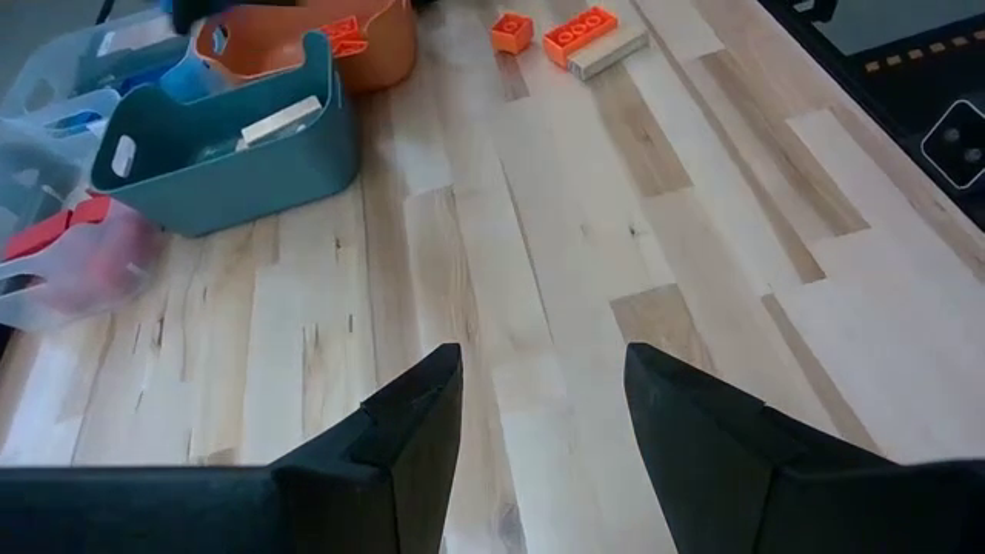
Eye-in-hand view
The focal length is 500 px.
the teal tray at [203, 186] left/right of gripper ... left
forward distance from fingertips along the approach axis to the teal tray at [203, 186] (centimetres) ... 29.4
